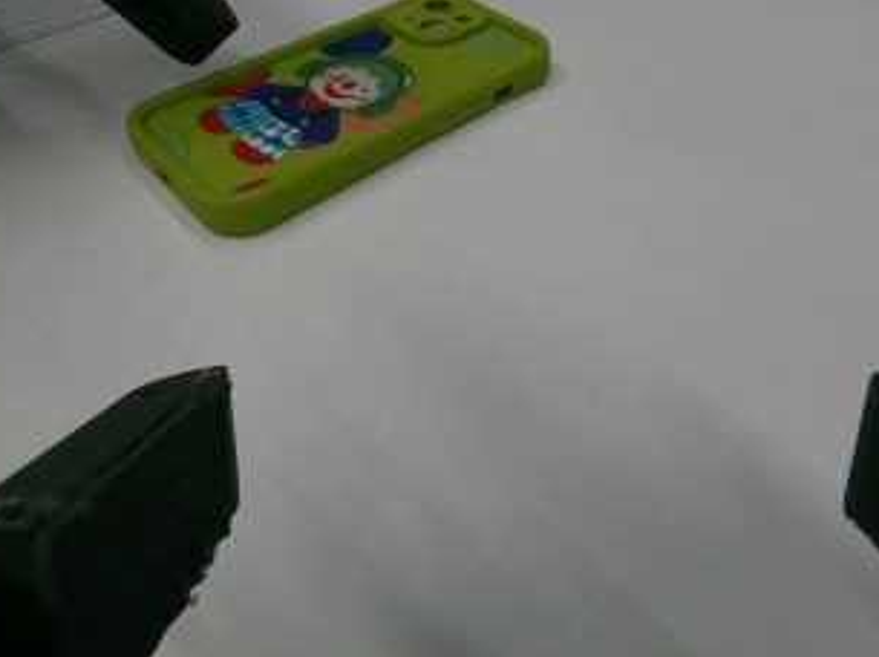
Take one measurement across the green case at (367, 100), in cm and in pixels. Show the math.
Actual size ~ 15.2 cm
Edges: (165, 180), (538, 34)
Apparent size = sqrt((538 - 165)**2 + (180 - 34)**2) = 401 px
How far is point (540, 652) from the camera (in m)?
0.124
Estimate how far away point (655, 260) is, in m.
0.191
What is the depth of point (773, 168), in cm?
21.8
